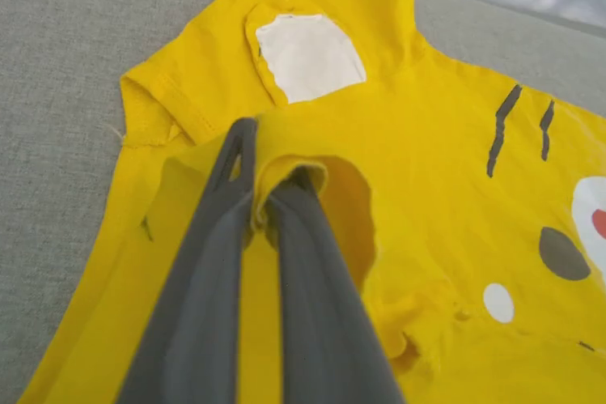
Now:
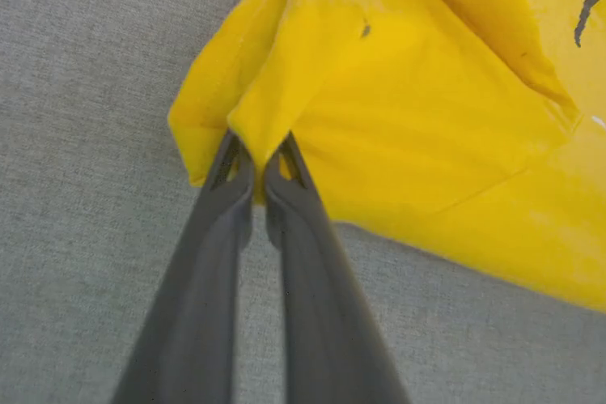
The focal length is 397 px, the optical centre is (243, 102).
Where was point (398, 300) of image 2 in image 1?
out of view
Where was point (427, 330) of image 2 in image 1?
out of view
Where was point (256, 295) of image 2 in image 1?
out of view
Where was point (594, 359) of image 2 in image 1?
out of view
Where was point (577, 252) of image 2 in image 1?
out of view
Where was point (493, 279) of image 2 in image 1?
out of view
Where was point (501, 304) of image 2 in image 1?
out of view
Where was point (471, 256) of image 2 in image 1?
out of view
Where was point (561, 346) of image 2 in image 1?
out of view
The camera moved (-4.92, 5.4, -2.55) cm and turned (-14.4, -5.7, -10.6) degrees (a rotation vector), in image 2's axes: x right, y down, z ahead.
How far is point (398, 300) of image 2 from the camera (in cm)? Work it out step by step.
Same point in image 1: out of view, so can't triangulate
Depth ≈ 17.9 cm
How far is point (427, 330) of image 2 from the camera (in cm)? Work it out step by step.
Same point in image 1: out of view, so can't triangulate
Depth ≈ 18.1 cm
